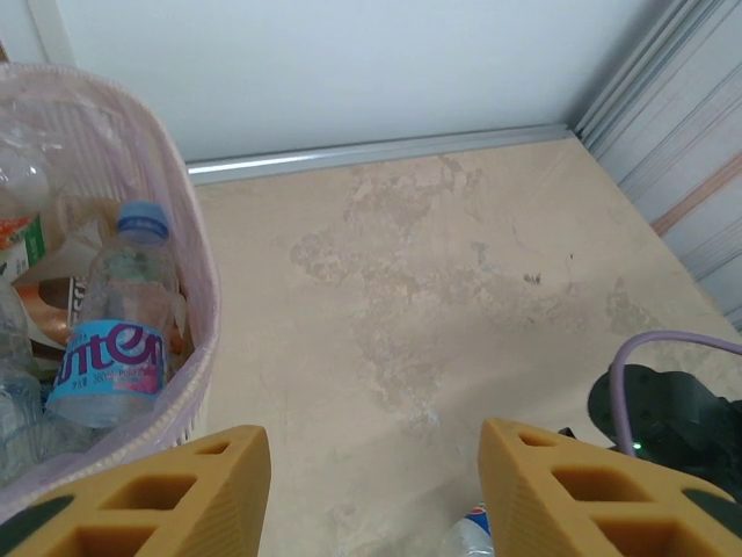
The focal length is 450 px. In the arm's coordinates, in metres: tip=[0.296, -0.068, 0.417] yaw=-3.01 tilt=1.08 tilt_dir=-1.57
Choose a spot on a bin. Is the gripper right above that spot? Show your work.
Bin: pixel (197, 267)
Where the gripper would land: (264, 555)
Gap right in the picture ≈ -0.066 m
Gap up in the picture ≈ 0.114 m
Picture right, in the arm's axes = (cos(yaw), sin(yaw)) = (cos(-3.01), sin(-3.01)) = (-0.991, -0.131)
Picture up, in the arm's axes = (-sin(yaw), cos(yaw)) = (0.131, -0.991)
Move = gap right × picture right + gap up × picture up = -0.066 × (-0.991, -0.131) + 0.114 × (0.131, -0.991) = (0.080, -0.104) m
New position = tip + move = (0.296, -0.068) + (0.080, -0.104) = (0.376, -0.172) m
Distance to move = √(0.080² + (-0.104)²) = 0.131 m
Lined up (within 0.02 m)? 0.131 ≥ 0.02, so no
